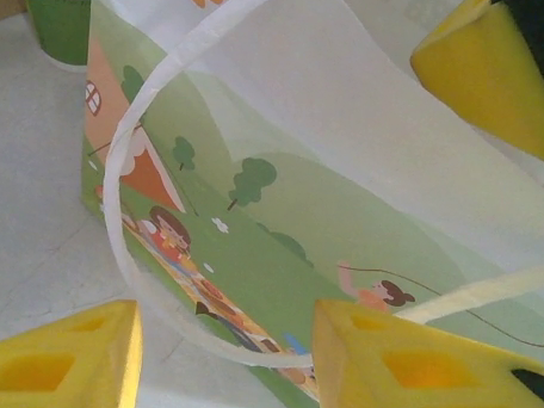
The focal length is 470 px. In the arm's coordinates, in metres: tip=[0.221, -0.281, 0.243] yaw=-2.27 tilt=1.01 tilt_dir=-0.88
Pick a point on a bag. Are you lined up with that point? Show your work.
Bag: at (289, 173)
Where the gripper would land if lowered straight down: (123, 391)
Gap right in the image ≈ 0.025 m
Gap up in the image ≈ 0.045 m
Image right, in the arm's axes = (cos(yaw), sin(yaw)) = (cos(-2.27), sin(-2.27)) = (-0.644, -0.765)
Image up, in the arm's axes = (-sin(yaw), cos(yaw)) = (0.765, -0.644)
Move = gap right * image right + gap up * image up = 0.025 * (-0.644, -0.765) + 0.045 * (0.765, -0.644) = (0.018, -0.048) m
Goal = tip + move = (0.221, -0.281) + (0.018, -0.048) = (0.239, -0.329) m
Distance to move = sqrt(0.018^2 + (-0.048)^2) = 0.051 m
Lined up (within 0.02 m)? 0.051 >= 0.02, so no
